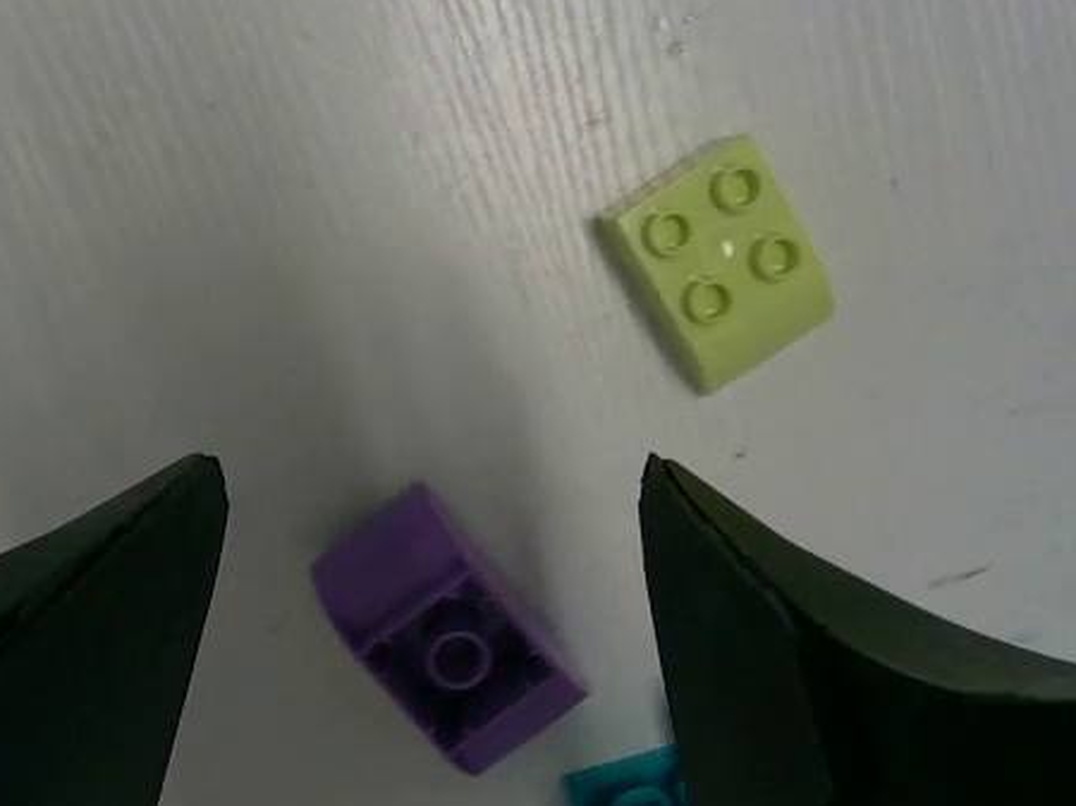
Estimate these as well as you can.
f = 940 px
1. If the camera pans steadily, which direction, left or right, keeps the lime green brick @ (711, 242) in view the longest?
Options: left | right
right
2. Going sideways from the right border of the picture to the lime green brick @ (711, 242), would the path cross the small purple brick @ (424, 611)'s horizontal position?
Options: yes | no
no
